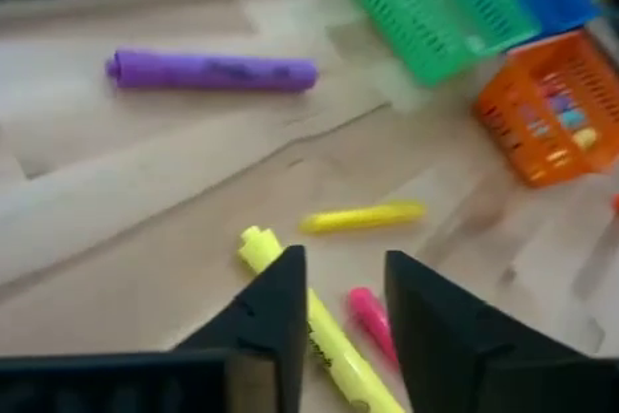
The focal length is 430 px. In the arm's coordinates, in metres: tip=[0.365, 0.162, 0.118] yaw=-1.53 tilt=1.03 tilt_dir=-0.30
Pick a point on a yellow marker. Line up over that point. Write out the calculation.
Yellow marker: at (322, 347)
Where the gripper would land: (219, 355)
Gap right in the image: about 0.043 m
Gap up in the image: about 0.005 m
Image right, in the arm's axes = (cos(yaw), sin(yaw)) = (cos(-1.53), sin(-1.53)) = (0.041, -0.999)
Image up, in the arm's axes = (-sin(yaw), cos(yaw)) = (0.999, 0.041)
Move = gap right * image right + gap up * image up = 0.043 * (0.041, -0.999) + 0.005 * (0.999, 0.041) = (0.007, -0.043) m
New position = tip + move = (0.365, 0.162) + (0.007, -0.043) = (0.372, 0.119) m
Length of the move = sqrt(0.007^2 + (-0.043)^2) = 0.044 m
Lined up before moving (within 0.02 m)? 0.044 >= 0.02, so no
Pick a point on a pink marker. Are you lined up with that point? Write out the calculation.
Pink marker: at (373, 326)
Where the gripper would land: (219, 355)
Gap right in the image: about 0.076 m
Gap up in the image: about 0.021 m
Image right, in the arm's axes = (cos(yaw), sin(yaw)) = (cos(-1.53), sin(-1.53)) = (0.041, -0.999)
Image up, in the arm's axes = (-sin(yaw), cos(yaw)) = (0.999, 0.041)
Move = gap right * image right + gap up * image up = 0.076 * (0.041, -0.999) + 0.021 * (0.999, 0.041) = (0.024, -0.075) m
New position = tip + move = (0.365, 0.162) + (0.024, -0.075) = (0.389, 0.087) m
Length of the move = sqrt(0.024^2 + (-0.075)^2) = 0.079 m
Lined up (within 0.02 m)? 0.079 >= 0.02, so no
